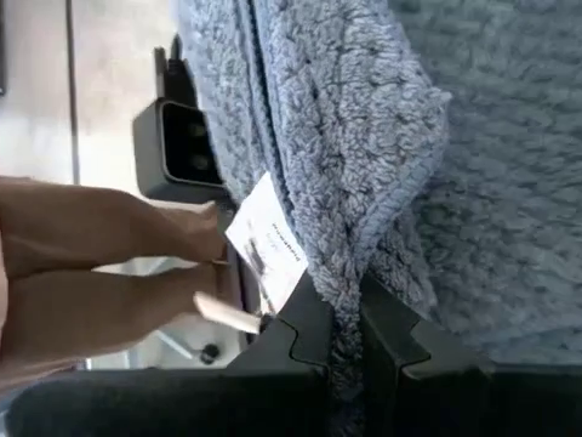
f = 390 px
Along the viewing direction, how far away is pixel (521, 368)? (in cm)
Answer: About 3.5 centimetres
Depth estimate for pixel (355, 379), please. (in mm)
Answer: About 82 millimetres
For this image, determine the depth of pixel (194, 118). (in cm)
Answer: About 20.7 centimetres
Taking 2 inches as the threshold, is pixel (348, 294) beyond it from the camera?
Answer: Yes
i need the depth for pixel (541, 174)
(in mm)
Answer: About 125 millimetres
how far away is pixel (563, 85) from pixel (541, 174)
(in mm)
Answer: About 28 millimetres
